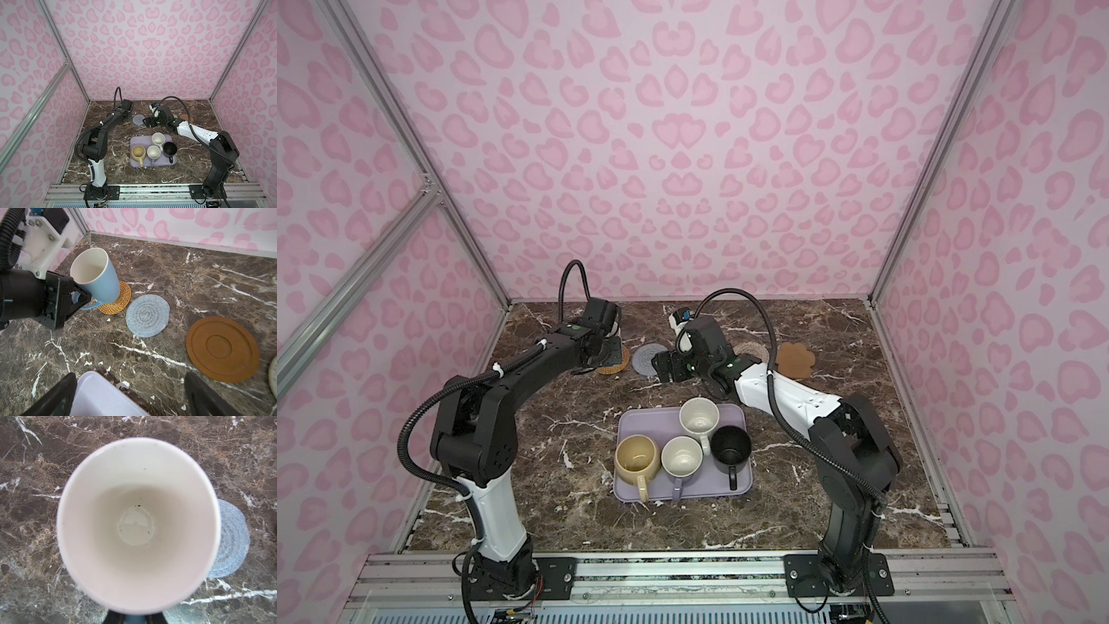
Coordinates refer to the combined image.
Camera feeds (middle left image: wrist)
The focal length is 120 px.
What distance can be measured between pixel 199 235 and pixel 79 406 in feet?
1.665

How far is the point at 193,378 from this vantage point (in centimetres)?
8.6

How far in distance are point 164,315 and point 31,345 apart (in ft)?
1.321

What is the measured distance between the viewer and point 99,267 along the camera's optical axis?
26.4 cm

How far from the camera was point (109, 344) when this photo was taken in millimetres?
281

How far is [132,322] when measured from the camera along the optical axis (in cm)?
28.5

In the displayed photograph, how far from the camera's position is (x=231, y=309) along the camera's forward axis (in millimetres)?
255

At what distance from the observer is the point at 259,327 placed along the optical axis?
231mm

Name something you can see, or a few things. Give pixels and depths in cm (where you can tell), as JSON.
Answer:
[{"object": "light blue mug", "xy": [95, 276]}, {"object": "tray", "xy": [101, 395], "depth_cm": 23.5}, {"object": "orange coaster", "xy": [119, 300]}, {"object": "grey-blue coaster", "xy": [147, 316], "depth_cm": 28.3}]

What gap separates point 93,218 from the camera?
500mm

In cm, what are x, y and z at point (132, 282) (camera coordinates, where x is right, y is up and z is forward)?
(-1.8, 8.3, 34.6)

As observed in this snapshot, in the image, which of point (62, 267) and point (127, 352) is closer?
point (127, 352)

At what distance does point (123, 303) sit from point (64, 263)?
0.365 m

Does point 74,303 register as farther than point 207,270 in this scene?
No

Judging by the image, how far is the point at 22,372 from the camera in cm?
30.2

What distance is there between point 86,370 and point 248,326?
34.7 cm

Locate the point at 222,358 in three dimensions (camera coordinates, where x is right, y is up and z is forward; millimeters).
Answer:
(146, -76, 217)

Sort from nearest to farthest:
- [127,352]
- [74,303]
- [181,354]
1. [74,303]
2. [181,354]
3. [127,352]
